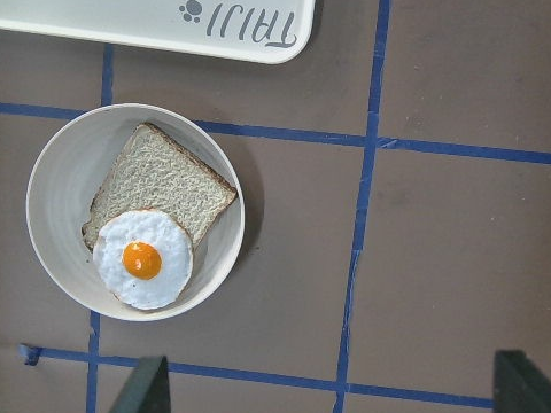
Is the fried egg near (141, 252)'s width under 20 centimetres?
yes

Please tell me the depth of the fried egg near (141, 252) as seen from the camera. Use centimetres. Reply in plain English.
The fried egg near (141, 252) has a depth from the camera of 47.6 centimetres.

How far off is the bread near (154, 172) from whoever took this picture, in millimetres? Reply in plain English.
The depth of the bread near (154, 172) is 479 millimetres.

